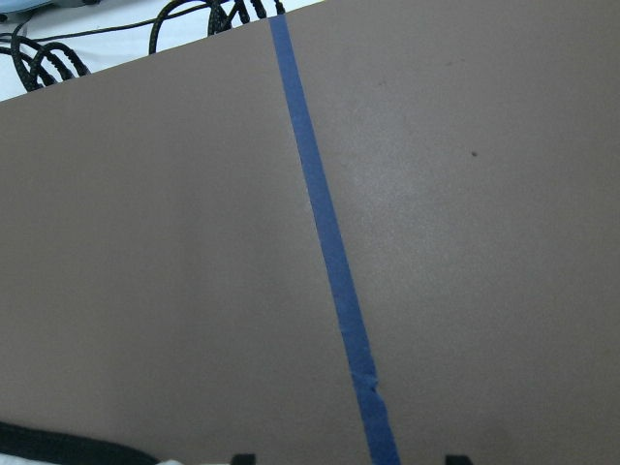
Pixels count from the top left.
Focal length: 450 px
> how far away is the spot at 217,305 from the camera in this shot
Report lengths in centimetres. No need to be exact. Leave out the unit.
20
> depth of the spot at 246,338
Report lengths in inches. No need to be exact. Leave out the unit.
8
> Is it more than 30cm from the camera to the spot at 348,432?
no
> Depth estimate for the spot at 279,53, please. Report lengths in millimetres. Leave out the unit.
268
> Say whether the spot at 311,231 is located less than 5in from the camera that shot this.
no
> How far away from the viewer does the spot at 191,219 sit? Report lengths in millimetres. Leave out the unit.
227
